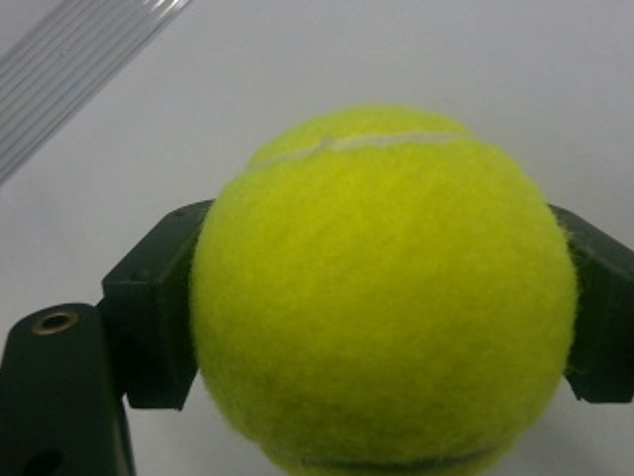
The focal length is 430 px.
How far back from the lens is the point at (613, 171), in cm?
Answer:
Looks like 15.2 centimeters.
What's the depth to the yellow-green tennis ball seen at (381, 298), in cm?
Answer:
6.0 centimeters, roughly.
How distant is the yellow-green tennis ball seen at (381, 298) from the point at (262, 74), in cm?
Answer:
Close to 19.2 centimeters.
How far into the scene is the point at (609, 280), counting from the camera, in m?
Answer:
About 0.071 meters from the camera.
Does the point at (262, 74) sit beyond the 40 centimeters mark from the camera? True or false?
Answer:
false
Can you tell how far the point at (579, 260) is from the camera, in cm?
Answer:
I'd say 7.8 centimeters.
